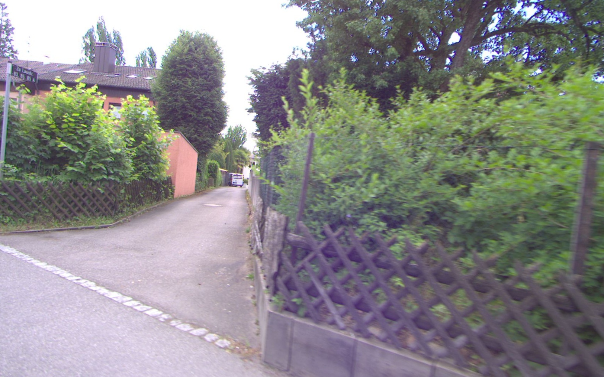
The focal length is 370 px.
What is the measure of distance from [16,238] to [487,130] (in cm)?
729

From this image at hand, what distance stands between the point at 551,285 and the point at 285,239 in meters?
1.84

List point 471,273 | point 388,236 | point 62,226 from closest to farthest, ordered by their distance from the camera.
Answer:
1. point 471,273
2. point 388,236
3. point 62,226

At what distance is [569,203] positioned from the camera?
104 inches

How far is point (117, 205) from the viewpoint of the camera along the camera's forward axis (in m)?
8.61

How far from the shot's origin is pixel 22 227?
6806 millimetres

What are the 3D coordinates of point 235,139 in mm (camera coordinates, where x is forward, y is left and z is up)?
(61106, 11049, 7854)

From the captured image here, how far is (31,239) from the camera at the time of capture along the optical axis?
20.7ft

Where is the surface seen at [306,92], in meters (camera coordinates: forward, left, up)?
(3.41, -0.04, 0.85)

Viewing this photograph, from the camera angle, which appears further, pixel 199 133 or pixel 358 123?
pixel 199 133

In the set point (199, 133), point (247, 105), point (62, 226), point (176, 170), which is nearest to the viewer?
point (62, 226)

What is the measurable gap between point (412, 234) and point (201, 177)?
21950 mm

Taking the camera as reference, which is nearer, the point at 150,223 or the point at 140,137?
the point at 150,223

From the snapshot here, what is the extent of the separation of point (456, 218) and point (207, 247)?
15.9ft

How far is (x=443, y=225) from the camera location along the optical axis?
371 centimetres

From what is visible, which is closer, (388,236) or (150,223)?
(388,236)

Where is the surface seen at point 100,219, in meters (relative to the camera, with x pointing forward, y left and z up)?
(8.10, 4.45, -0.67)

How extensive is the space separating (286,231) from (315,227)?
459 millimetres

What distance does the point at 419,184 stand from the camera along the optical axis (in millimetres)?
3541

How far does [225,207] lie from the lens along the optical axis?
45.6ft

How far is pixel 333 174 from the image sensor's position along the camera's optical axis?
352cm

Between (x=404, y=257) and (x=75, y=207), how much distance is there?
7.53 metres

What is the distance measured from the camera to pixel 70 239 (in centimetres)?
664
